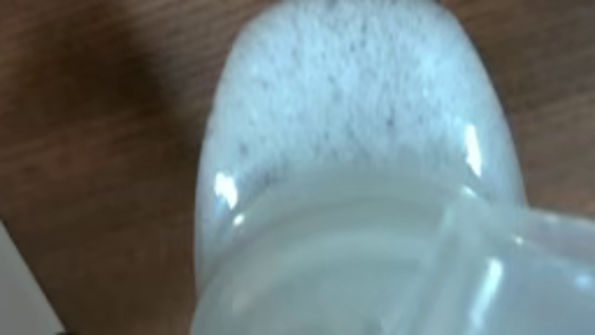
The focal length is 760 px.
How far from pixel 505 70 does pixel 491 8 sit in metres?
0.017

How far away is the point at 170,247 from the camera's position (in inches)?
8.71

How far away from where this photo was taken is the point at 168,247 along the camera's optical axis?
8.71 inches

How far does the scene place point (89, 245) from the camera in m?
0.223

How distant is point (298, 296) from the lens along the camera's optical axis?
0.277 ft

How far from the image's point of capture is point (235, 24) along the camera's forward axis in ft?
0.648

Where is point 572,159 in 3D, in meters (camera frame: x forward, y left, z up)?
(0.202, -0.076, 0.002)

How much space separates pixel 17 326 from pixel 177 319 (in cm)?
4.3

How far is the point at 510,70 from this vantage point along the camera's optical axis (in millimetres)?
195

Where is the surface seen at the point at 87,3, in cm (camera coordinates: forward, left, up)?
(19.9, 5.4, 4.3)

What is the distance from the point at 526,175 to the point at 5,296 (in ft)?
0.473

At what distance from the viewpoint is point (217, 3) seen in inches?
7.72

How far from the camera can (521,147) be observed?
202 mm

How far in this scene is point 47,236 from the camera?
223 mm

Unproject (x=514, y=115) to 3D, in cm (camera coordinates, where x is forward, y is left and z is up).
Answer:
(19.9, -5.9, 1.4)
